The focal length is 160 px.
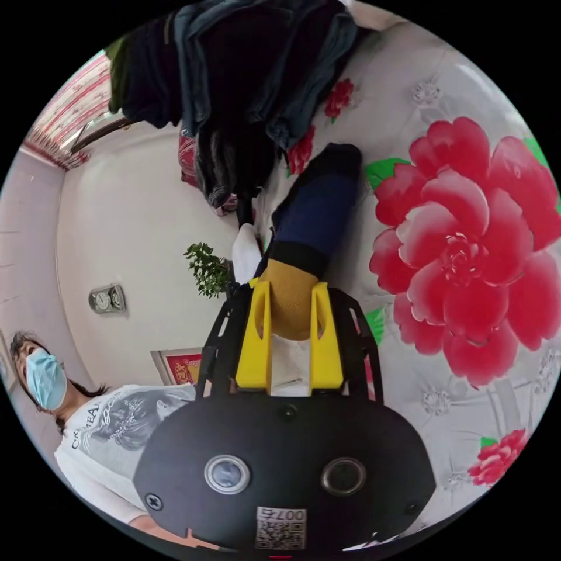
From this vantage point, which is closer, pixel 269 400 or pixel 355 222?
pixel 269 400

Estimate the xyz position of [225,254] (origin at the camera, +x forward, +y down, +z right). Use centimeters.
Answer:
(154.3, -31.4, -55.3)

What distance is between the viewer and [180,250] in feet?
4.623

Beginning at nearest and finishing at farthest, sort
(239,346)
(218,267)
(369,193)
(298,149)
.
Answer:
(239,346)
(369,193)
(298,149)
(218,267)

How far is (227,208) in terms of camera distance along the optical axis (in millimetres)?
1321

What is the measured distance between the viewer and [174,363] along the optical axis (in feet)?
5.563

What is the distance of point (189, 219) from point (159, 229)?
1.080 ft

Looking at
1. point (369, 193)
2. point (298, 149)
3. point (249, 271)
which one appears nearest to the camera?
point (369, 193)

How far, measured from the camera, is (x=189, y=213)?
4.543ft

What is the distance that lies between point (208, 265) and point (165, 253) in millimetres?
694

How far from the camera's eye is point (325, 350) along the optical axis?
0.070m

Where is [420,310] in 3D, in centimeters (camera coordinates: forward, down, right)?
(11.6, 2.2, 12.7)

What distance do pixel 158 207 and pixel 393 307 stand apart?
194.4 cm

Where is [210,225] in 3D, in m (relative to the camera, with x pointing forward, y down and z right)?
(1.466, -0.602, -0.697)

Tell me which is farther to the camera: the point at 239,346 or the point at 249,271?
the point at 249,271

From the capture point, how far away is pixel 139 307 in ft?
4.438

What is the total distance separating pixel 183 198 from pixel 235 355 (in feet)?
6.040

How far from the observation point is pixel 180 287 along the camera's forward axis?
1.460 meters

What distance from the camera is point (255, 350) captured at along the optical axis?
71 mm

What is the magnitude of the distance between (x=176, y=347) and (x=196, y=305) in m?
0.588

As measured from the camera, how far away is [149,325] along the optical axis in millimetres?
1418

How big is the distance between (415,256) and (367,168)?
11.8cm

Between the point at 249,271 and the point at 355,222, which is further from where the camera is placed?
the point at 249,271
